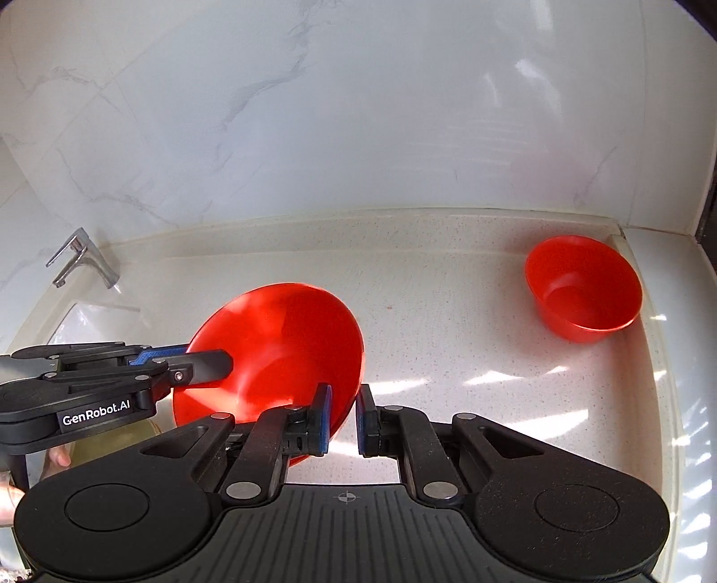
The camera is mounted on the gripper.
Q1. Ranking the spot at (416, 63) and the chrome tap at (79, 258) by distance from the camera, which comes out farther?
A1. the chrome tap at (79, 258)

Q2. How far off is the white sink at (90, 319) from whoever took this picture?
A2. 595 millimetres

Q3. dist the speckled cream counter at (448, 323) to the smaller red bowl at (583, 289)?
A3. 144 millimetres

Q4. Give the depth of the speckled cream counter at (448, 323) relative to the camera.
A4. 300 millimetres

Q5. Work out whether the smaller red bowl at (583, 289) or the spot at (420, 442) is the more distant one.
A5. the smaller red bowl at (583, 289)

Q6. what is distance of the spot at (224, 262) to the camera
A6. 480 millimetres

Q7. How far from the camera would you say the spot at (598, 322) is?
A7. 247 millimetres

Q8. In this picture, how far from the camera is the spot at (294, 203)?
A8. 393 millimetres

